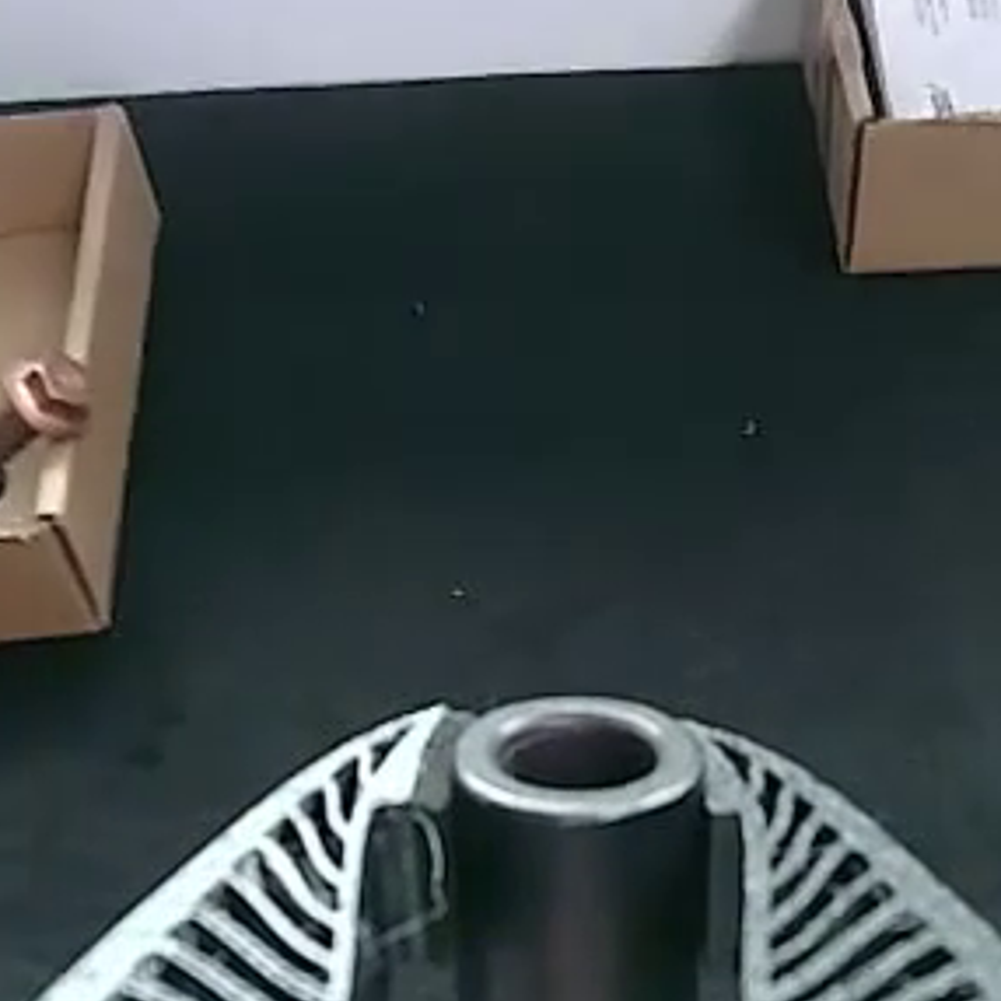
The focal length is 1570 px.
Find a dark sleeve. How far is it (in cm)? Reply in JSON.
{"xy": [568, 995], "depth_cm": 11.8}
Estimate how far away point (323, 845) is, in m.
0.111
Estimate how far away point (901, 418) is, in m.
0.404
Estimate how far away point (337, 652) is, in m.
0.355
